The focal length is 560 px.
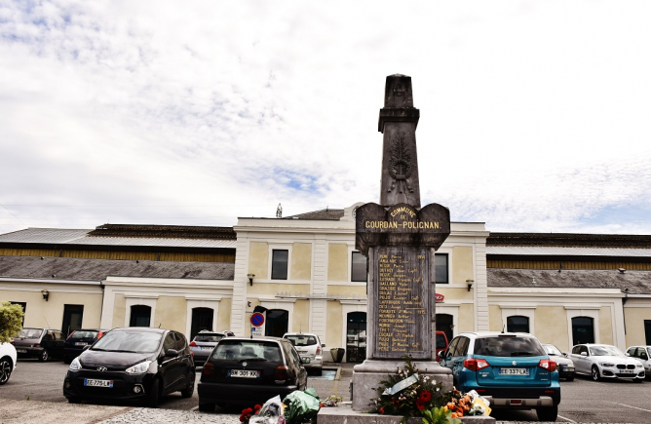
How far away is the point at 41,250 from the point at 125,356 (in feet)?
89.5

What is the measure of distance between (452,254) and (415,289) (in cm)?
2076

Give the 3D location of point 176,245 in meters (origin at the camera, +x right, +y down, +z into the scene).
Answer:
(-9.10, 2.03, 34.24)

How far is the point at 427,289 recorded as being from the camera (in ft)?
26.6

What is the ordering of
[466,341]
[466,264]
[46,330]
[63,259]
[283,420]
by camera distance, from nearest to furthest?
[283,420]
[466,341]
[46,330]
[466,264]
[63,259]

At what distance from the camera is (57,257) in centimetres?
3352

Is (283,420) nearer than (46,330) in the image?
Yes

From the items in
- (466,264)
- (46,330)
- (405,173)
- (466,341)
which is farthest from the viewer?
(466,264)

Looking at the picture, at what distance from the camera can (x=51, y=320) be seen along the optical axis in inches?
1148

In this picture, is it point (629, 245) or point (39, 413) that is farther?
point (629, 245)

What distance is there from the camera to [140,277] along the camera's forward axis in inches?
1165

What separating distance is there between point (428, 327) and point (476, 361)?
2.29 m

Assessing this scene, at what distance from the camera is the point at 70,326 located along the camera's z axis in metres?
29.4

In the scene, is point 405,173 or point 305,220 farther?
point 305,220

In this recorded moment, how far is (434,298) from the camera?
8.15 metres

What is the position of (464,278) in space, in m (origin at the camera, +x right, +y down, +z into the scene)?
(6.89, 3.29, 27.95)

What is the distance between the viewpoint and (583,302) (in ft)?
92.0

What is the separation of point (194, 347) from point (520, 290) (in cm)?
1633

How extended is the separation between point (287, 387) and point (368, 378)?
2589 millimetres

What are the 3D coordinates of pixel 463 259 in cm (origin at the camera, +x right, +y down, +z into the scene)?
(688, 239, 2812)

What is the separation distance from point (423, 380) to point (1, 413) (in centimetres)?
661

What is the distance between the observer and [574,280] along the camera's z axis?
3041 cm

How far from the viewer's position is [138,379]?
33.1 feet
